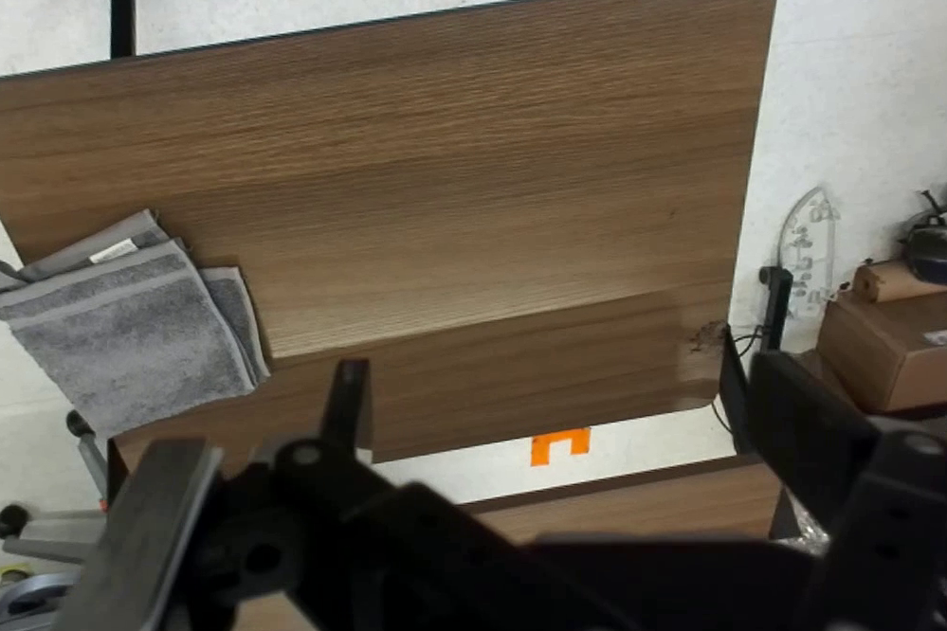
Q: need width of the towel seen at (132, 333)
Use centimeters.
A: About 18.3 cm.
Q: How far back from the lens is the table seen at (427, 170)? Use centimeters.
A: About 55.0 cm.
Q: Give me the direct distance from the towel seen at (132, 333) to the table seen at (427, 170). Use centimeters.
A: About 28.0 cm.
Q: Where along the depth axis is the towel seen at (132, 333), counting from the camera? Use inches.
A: About 22.8 in.
